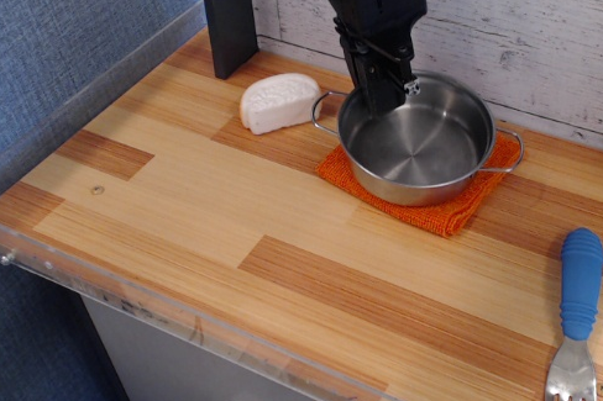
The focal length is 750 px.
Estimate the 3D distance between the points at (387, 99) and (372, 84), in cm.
2.4
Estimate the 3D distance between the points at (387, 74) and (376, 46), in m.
0.023
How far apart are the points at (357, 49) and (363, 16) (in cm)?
4.2
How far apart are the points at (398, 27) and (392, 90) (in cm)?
4.5
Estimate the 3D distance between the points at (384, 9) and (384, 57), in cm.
2.8
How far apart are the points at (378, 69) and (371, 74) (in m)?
0.005
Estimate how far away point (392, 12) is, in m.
0.442
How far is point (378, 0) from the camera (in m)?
0.433
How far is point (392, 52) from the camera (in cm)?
42.6
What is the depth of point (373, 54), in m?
0.453
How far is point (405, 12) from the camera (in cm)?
44.7
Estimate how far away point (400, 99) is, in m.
0.482
